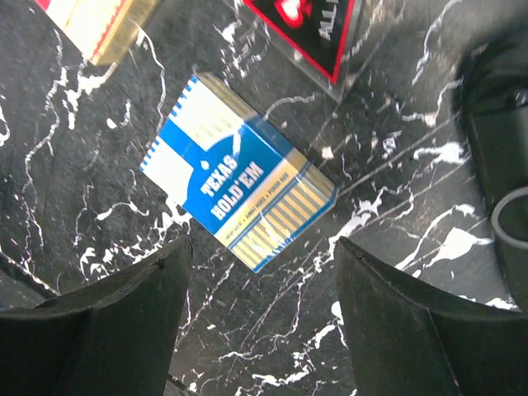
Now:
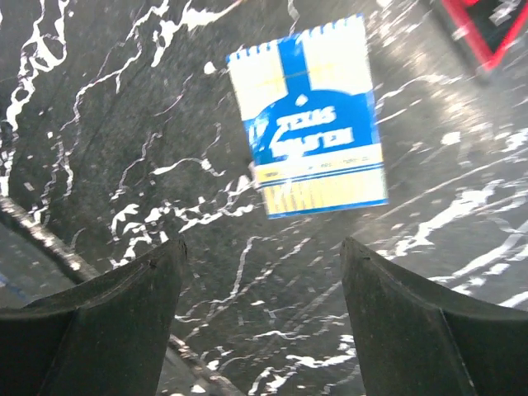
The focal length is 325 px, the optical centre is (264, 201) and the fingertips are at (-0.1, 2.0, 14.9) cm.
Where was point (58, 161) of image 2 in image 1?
[28, 218]
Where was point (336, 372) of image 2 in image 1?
[299, 389]
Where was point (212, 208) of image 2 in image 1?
[149, 244]
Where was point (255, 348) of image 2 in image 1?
[222, 369]
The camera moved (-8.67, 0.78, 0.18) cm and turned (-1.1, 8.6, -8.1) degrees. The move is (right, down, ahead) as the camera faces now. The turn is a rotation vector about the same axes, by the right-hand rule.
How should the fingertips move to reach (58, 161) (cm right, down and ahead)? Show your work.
Match in image 1: (28, 218)
Lens distortion: small
Corrected for the turn = (28, 218) rotated by (1.1, -8.6, 8.1) degrees = (-56, 172)
Parallax in x = -56 − 58 = -114 px
Pixels from centre = -56 − 264 = -320 px
Depth = (focal length × move right − pixels from centre × move ahead) / parallax = (325 × (-8.67) − (-320) × 0.18) / (-114) = (-2817.75 − (-57.6)) / (-114) = -2760.15 / (-114) = 24.2 cm
Right of the camera ≈ -15.6 cm
Down from the camera ≈ -3.0 cm
From the fingertips = (right, down, depth) − fingertips = (-15.6, -3.0, 24.2) − (-0.1, 2.0, 14.9) = (-15.5, -5.0, 9.3) cm
Between the fingers? no
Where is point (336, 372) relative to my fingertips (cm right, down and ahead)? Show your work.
Match in image 1: (299, 389)
Lens distortion: small
Corrected for the turn = (299, 389) rotated by (1.1, -8.6, 8.1) degrees = (224, 381)
Parallax in x = 224 − 336 = -112 px
Pixels from centre = 224 − 264 = -40 px
Depth = (focal length × move right − pixels from centre × move ahead) / parallax = (325 × (-8.67) − (-40) × 0.18) / (-112) = (-2817.75 − (-7.2)) / (-112) = -2810.55 / (-112) = 25.1 cm
Right of the camera ≈ 5.6 cm
Down from the camera ≈ 13.4 cm
From the fingertips = (right, down, depth) − fingertips = (5.6, 13.4, 25.1) − (-0.1, 2.0, 14.9) = (5.7, 11.4, 10.2) cm
Between the fingers? no
